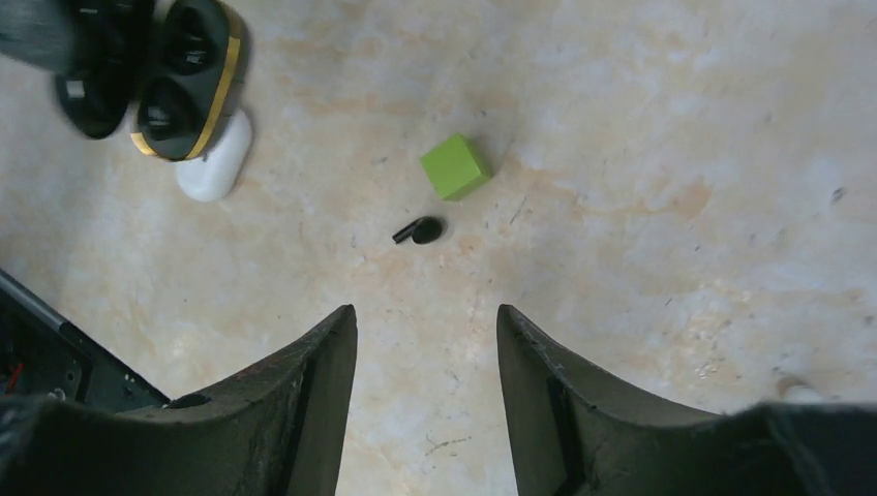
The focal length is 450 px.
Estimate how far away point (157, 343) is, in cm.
33.7
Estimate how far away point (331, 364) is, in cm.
10.7
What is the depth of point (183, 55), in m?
0.14
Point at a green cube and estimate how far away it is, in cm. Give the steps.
Pixel: (458, 171)
Edges: (439, 144), (470, 191)
Span in the image = sqrt((470 - 439)^2 + (191 - 144)^2) = 56 px
Actual span ≈ 2.8 cm
Depth = focal length * actual span / span in the image = 450 * 2.8 / 56 = 22.5 cm
